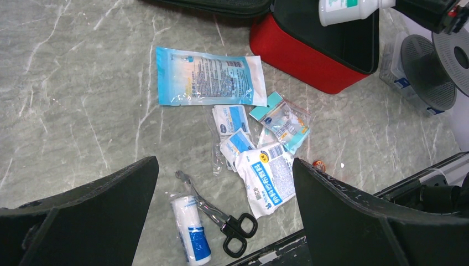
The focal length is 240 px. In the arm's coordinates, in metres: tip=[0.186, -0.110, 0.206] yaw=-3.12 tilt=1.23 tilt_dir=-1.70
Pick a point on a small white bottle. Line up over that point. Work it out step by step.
Small white bottle: at (339, 11)
Spot straight below the gripper: (171, 188)
Error right in the image ≈ 0.197 m
Error up in the image ≈ 0.254 m
Image right, in the arm's axes = (cos(yaw), sin(yaw)) = (cos(-3.12), sin(-3.12)) = (-1.000, -0.022)
Image up, in the arm's axes = (-sin(yaw), cos(yaw)) = (0.022, -1.000)
Move = error right × image right + error up × image up = 0.197 × (-1.000, -0.022) + 0.254 × (0.022, -1.000) = (-0.191, -0.258) m
Target = tip + move = (0.186, -0.110) + (-0.191, -0.258) = (-0.005, -0.368) m
Distance to move = √((-0.191)² + (-0.258)²) = 0.321 m
Already lined up (within 0.02 m)? 0.321 ≥ 0.02, so no
